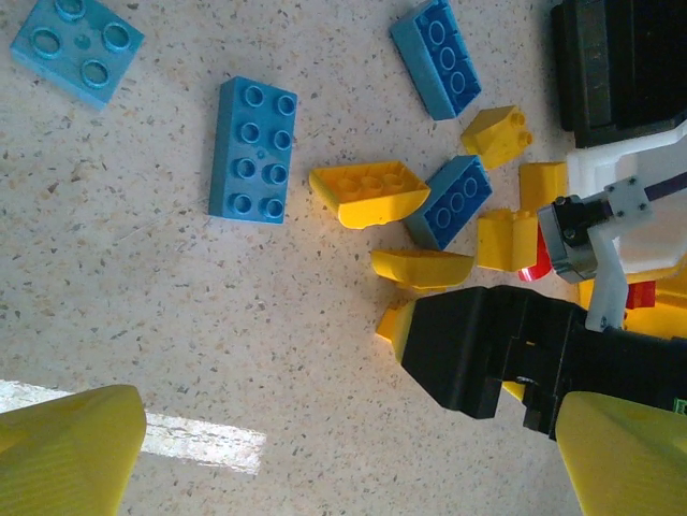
Lining the jaws up with the large blue brick seen at (x=427, y=38) requires a translation of 2 inches to the right and 3 inches up.
The separation between the fingertips and the small yellow lego seen at (x=373, y=194) measures 6 inches.
Seen from the camera, the large blue brick seen at (x=427, y=38) lies at a depth of 9 inches.
